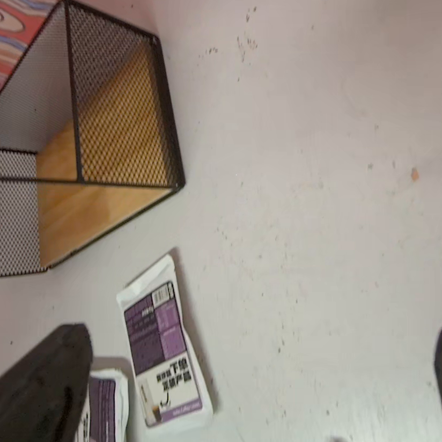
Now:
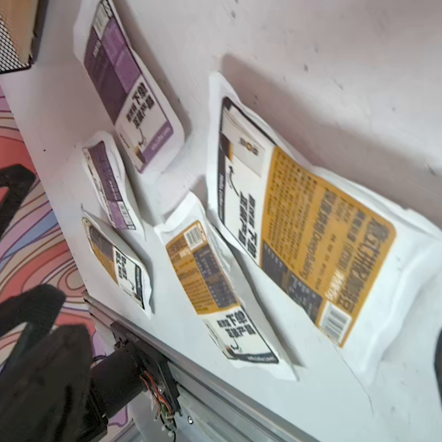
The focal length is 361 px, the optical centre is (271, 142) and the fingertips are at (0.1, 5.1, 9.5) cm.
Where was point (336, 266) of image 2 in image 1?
out of view
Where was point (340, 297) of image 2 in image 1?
out of view
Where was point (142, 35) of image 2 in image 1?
[194, 318]
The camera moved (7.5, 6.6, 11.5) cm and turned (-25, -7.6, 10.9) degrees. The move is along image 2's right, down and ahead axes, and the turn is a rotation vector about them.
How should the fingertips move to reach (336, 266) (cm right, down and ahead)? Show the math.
Match in image 1: out of view, so can't triangulate
Depth ~ 15.3 cm
Right of the camera ~ 2.8 cm
Down from the camera ~ 4.9 cm
Offset = (right, down, depth) - fingertips = (2.8, 4.9, 15.3) - (0.1, 5.1, 9.5) = (2.7, -0.2, 5.8) cm
Would the fingertips close on that exact spot? no
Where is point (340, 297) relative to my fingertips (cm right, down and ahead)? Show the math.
Match in image 1: out of view, so can't triangulate
Depth ~ 15.9 cm
Right of the camera ~ 3.1 cm
Down from the camera ~ 6.4 cm
Offset = (right, down, depth) - fingertips = (3.1, 6.4, 15.9) - (0.1, 5.1, 9.5) = (3.0, 1.3, 6.4) cm
Would the fingertips close on that exact spot? no
